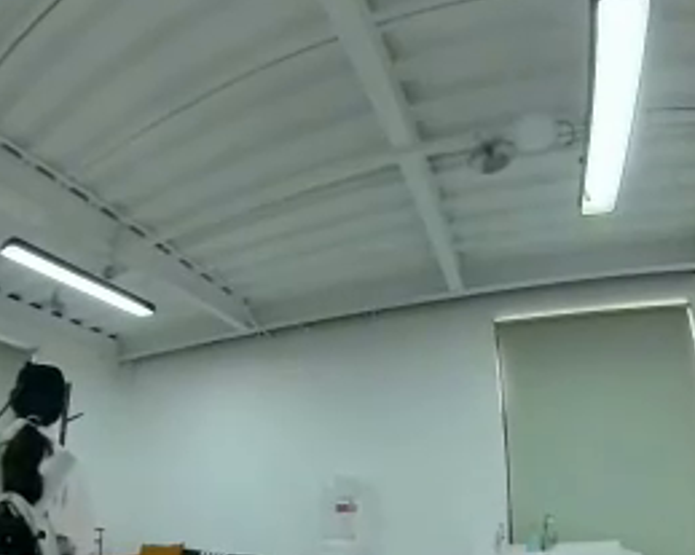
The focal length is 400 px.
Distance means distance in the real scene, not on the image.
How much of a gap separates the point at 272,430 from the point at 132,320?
1.95 m

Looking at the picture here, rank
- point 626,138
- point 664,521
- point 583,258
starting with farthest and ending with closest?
1. point 583,258
2. point 664,521
3. point 626,138

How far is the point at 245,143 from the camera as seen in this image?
2151 mm

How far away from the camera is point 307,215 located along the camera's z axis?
2680 mm

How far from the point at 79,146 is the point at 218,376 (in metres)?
2.44

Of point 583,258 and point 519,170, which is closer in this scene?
point 519,170

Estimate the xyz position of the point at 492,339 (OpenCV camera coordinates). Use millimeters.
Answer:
(1110, 433, 3033)

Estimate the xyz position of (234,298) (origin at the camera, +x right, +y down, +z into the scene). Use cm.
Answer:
(-96.2, 15.9, 353.5)

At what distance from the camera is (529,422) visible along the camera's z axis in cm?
262.7

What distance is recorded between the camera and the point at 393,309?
347.8 cm

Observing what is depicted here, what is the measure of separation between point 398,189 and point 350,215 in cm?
37.0

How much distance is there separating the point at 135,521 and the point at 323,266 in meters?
3.14

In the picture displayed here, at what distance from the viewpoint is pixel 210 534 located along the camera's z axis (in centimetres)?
302.4

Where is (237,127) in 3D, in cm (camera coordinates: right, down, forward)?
(-52.7, -74.6, 206.5)

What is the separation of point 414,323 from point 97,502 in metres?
3.77

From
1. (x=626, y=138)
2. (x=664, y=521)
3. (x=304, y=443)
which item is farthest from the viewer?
(x=304, y=443)

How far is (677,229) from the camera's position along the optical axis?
2479 mm

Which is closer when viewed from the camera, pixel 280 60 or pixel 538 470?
pixel 280 60

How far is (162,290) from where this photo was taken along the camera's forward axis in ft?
11.69

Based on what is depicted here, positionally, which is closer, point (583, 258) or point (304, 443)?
point (583, 258)

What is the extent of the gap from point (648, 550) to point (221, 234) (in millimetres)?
3600

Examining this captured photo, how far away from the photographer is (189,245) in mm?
2904

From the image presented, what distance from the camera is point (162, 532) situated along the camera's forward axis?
3.21m
